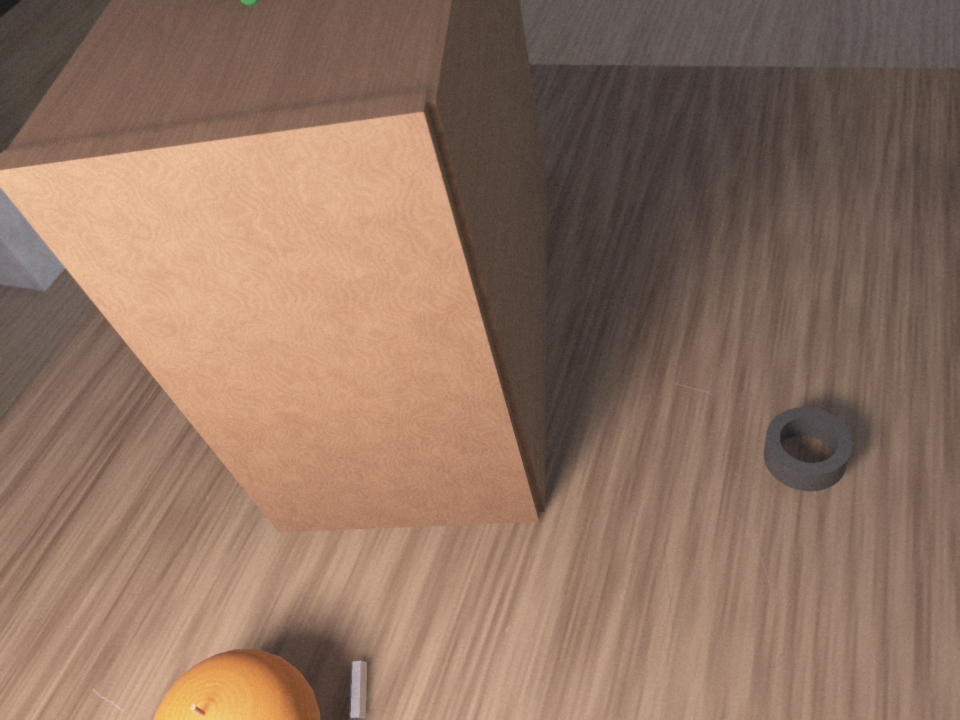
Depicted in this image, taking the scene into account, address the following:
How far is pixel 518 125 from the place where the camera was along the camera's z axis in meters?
0.52

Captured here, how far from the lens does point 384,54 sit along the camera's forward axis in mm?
307

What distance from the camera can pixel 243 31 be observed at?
34.3 centimetres

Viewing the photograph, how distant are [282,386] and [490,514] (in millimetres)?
160

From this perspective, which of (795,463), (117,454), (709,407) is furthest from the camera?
(117,454)

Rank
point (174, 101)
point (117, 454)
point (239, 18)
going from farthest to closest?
1. point (117, 454)
2. point (239, 18)
3. point (174, 101)

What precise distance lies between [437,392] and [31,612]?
33.4 centimetres

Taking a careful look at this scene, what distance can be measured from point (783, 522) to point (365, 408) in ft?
0.82

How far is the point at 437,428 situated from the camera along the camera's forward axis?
424 millimetres

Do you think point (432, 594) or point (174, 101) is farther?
point (432, 594)

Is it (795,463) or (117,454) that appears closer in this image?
(795,463)

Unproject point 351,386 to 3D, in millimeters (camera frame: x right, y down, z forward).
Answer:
(-64, 13, 400)

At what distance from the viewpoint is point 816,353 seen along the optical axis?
53.7 cm

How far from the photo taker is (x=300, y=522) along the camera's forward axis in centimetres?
51.6

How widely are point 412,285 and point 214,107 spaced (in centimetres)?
10.3

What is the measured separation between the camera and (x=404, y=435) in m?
0.43

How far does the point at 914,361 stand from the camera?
0.52m

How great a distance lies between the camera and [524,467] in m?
0.45

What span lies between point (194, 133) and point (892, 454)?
42.0 centimetres

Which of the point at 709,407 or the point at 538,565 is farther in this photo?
the point at 709,407

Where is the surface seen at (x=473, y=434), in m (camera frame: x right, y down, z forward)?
(-0.003, 0.039, 0.427)

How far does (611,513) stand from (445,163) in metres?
0.27

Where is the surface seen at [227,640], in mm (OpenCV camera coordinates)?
(-152, 169, 486)
